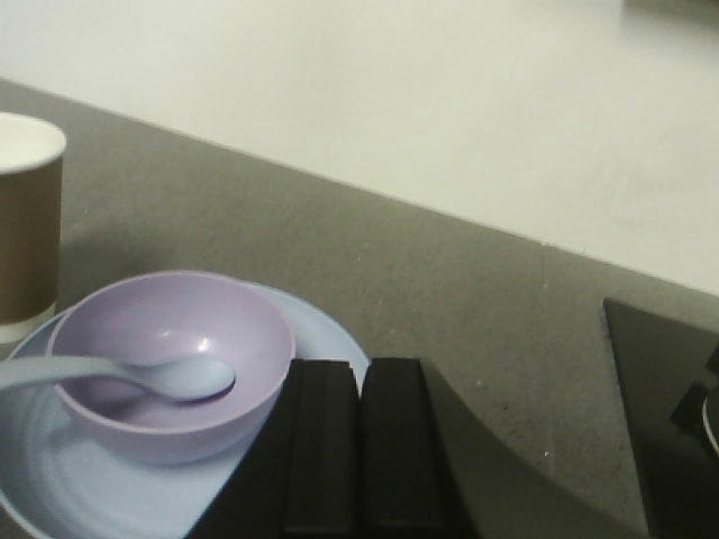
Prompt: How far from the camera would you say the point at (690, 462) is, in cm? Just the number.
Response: 39.2

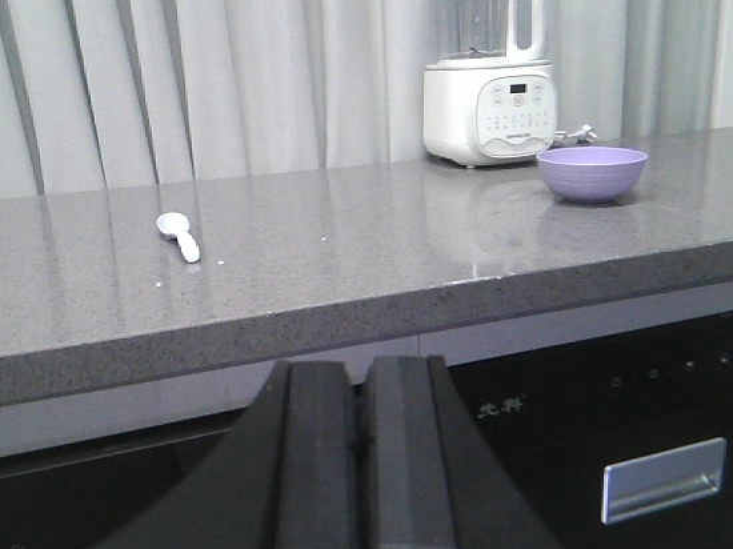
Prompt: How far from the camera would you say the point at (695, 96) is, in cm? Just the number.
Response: 140.4

